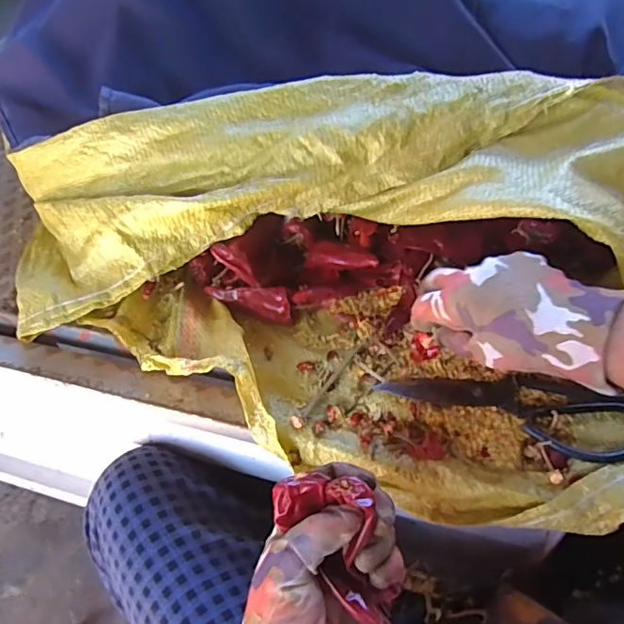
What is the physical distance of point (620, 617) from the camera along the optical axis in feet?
1.160

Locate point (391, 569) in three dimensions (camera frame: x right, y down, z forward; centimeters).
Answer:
(4.7, 15.5, 31.2)

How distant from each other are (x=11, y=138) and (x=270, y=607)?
0.551m

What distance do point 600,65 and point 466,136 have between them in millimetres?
210

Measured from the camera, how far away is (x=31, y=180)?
0.553 meters

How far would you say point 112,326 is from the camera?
470 millimetres

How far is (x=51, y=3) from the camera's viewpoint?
0.550 meters

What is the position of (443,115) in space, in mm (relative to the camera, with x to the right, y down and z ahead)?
(107, -161, 447)

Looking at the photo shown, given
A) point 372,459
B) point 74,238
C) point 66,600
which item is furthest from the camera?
point 66,600

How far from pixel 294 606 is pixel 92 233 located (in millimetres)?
367

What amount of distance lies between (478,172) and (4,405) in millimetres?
715

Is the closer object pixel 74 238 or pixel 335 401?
pixel 335 401

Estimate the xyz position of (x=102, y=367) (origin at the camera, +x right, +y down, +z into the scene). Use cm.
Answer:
(-20.1, 5.5, 49.1)

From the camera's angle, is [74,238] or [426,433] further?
[74,238]

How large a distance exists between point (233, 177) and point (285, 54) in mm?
176

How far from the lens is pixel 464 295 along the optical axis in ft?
1.175

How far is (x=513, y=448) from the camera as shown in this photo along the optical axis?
408 millimetres

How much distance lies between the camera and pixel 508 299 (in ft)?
1.132

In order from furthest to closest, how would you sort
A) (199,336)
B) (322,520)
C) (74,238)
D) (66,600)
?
(66,600), (74,238), (199,336), (322,520)

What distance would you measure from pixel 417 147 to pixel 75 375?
1.231 feet

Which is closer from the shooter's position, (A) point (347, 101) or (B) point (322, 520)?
(B) point (322, 520)

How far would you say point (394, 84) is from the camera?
0.472 metres

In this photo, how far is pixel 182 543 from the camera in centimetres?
43.2
